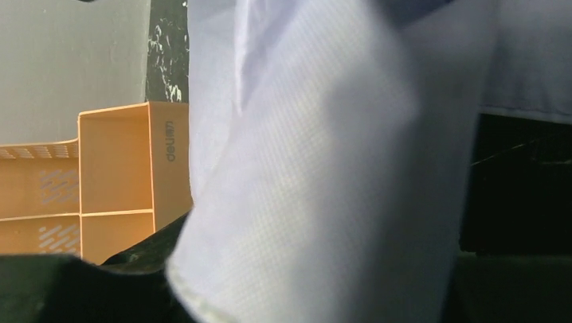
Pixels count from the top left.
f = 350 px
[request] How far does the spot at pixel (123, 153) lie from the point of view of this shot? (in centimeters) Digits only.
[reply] 29.4
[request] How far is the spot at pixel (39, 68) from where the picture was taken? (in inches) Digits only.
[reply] 17.8
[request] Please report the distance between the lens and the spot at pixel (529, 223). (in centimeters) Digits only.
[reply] 8.2
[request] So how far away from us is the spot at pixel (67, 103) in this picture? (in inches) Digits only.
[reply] 19.2
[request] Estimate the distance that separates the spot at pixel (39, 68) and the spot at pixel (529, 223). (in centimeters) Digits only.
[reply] 56.0
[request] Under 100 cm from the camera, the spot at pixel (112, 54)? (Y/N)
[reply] Y
